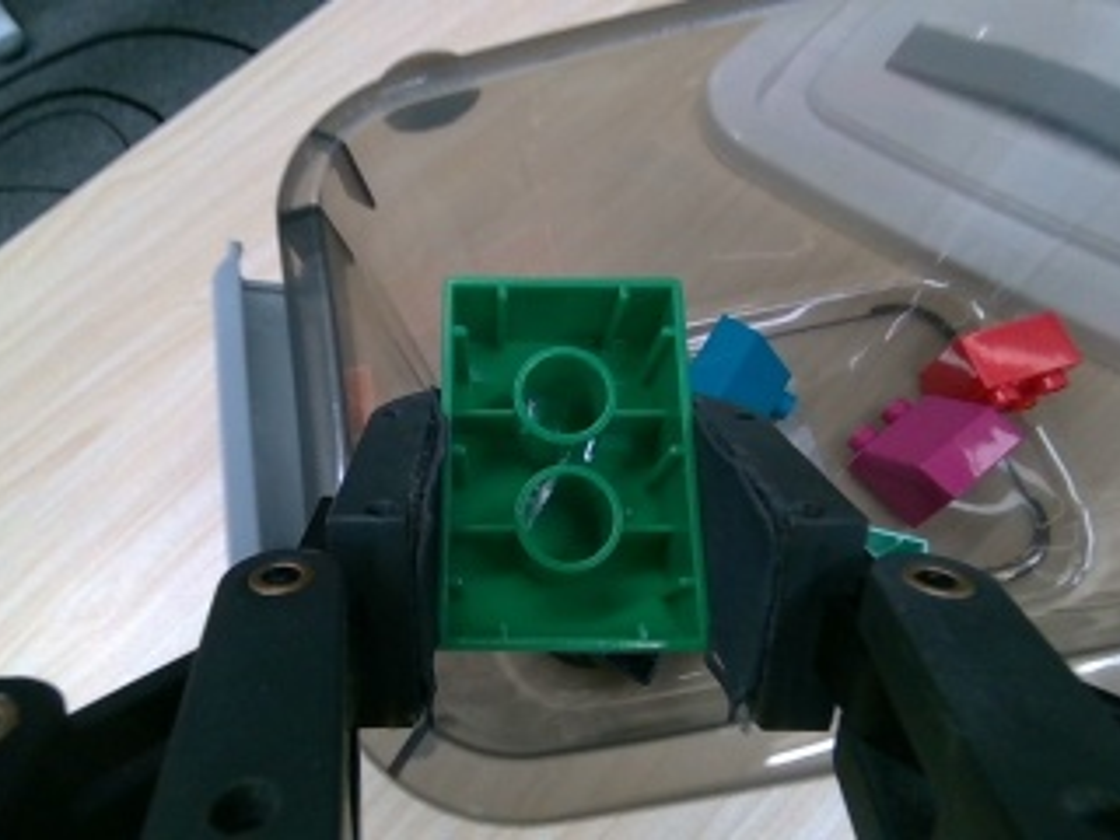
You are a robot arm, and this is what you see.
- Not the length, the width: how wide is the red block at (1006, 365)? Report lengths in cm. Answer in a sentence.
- The physical width of the red block at (1006, 365) comes out to 2.5 centimetres.
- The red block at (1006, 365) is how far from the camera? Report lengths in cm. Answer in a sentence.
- The z-distance from the camera to the red block at (1006, 365) is 23.5 centimetres.
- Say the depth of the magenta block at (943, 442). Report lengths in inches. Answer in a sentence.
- Relative to the camera, the magenta block at (943, 442) sits at a depth of 8.9 inches.
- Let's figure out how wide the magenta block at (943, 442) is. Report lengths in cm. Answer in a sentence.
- The estimated width of the magenta block at (943, 442) is 4.0 centimetres.
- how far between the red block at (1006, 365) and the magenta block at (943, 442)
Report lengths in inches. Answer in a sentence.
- A straight line from the red block at (1006, 365) to the magenta block at (943, 442) would be 1.4 inches long.
